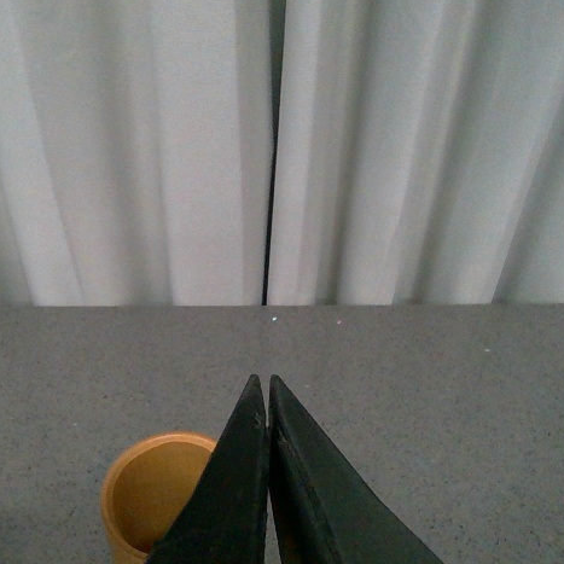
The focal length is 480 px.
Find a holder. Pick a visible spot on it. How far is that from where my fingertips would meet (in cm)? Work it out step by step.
Where the fingertips would meet: pixel (249, 388), depth: about 10.0 cm
Holder: pixel (150, 499), depth: about 29.6 cm
Forward = object depth - fingertip depth = 29.6 - 10.0 = 19.6 cm
Right of the fingertips: about -4.6 cm
Down from the fingertips: about 11.3 cm
Total distance = sqrt(forward^2 + right^2 + down^2) = sqrt(19.6^2 + (-4.6)^2 + 11.3^2) = 23.1 cm
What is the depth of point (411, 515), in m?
0.39
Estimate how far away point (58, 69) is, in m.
0.50
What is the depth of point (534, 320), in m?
0.62
